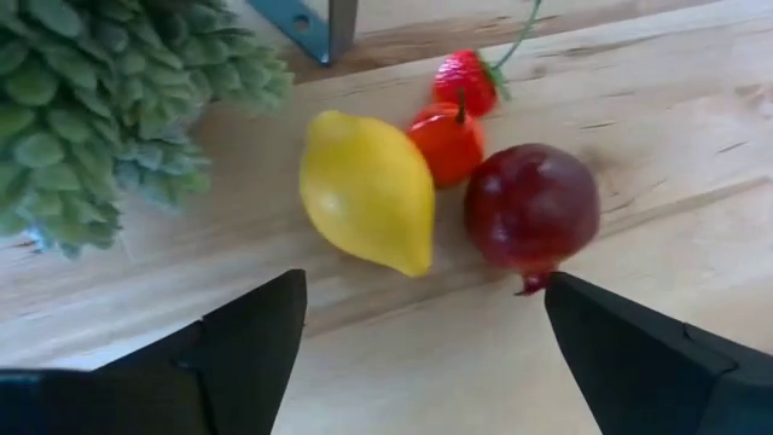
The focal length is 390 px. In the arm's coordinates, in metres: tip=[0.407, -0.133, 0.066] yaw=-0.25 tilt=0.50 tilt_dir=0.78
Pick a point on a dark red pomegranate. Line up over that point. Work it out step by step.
Dark red pomegranate: at (533, 207)
Going straight down, the gripper lands at: (375, 277)
Offset right in the picture: about 0.043 m
Offset up in the picture: about 0.024 m
Picture right, in the arm's axes = (cos(yaw), sin(yaw)) = (cos(-0.25), sin(-0.25)) = (0.969, -0.247)
Picture up, in the arm's axes = (-sin(yaw), cos(yaw)) = (0.247, 0.969)
Move = offset right * picture right + offset up * picture up = 0.043 * (0.969, -0.247) + 0.024 * (0.247, 0.969) = (0.048, 0.013) m
Target = tip + move = (0.407, -0.133) + (0.048, 0.013) = (0.455, -0.120) m
Length of the move = sqrt(0.048^2 + 0.013^2) = 0.050 m
Lined up already (within 0.02 m)? 0.050 >= 0.02, so no
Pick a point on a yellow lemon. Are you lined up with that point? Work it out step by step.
Yellow lemon: at (366, 179)
Going straight down, the gripper lands at: (375, 277)
Offset right in the picture: about -0.012 m
Offset up in the picture: about 0.034 m
Picture right, in the arm's axes = (cos(yaw), sin(yaw)) = (cos(-0.25), sin(-0.25)) = (0.969, -0.247)
Picture up, in the arm's axes = (-sin(yaw), cos(yaw)) = (0.247, 0.969)
Move = offset right * picture right + offset up * picture up = -0.012 * (0.969, -0.247) + 0.034 * (0.247, 0.969) = (-0.003, 0.036) m
Target = tip + move = (0.407, -0.133) + (-0.003, 0.036) = (0.404, -0.097) m
Length of the move = sqrt((-0.003)^2 + 0.036^2) = 0.036 m
Lined up (within 0.02 m)? 0.036 >= 0.02, so no
